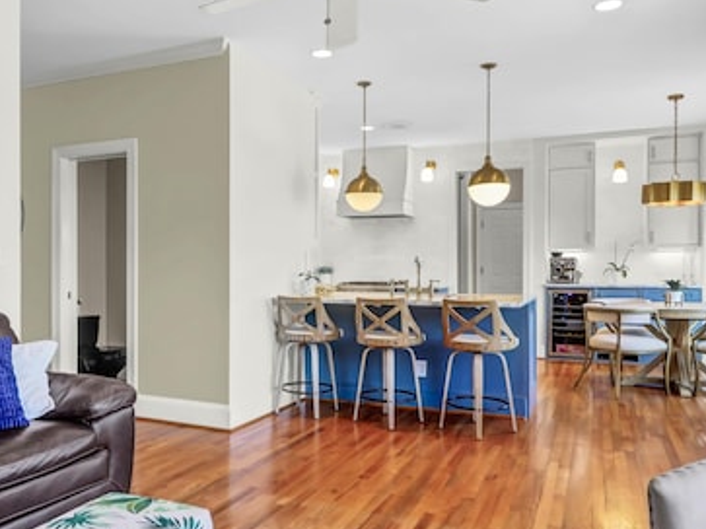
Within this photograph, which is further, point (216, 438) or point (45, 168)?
point (45, 168)

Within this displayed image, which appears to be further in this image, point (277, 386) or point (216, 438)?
point (277, 386)

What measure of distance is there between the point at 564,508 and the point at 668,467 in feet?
3.45

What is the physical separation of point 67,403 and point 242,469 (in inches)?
48.8

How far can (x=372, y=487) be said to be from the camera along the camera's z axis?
11.0 feet

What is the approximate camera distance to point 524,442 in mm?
4343

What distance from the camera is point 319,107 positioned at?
20.7 ft

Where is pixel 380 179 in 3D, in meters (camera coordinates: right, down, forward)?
(0.34, -1.12, 8.54)

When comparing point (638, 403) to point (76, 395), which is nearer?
point (76, 395)

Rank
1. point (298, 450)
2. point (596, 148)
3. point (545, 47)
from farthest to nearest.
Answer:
point (596, 148), point (545, 47), point (298, 450)

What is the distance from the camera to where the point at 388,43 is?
467 centimetres

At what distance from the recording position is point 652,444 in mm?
4382

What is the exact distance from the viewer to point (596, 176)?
805 centimetres

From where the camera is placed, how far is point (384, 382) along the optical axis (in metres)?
5.08

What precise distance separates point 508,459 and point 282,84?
3361mm

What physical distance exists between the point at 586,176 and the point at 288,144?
431 centimetres

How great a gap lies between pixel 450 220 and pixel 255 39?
4760 millimetres

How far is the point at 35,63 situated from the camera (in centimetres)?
475

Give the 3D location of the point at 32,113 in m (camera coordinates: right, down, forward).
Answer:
(-2.70, -1.27, 5.14)

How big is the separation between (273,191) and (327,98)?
149 centimetres

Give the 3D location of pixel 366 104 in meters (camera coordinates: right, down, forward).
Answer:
(0.12, -1.59, 6.37)

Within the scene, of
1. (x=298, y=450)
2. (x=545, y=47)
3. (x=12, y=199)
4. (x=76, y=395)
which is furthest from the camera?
(x=545, y=47)

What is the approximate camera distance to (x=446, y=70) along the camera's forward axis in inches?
210
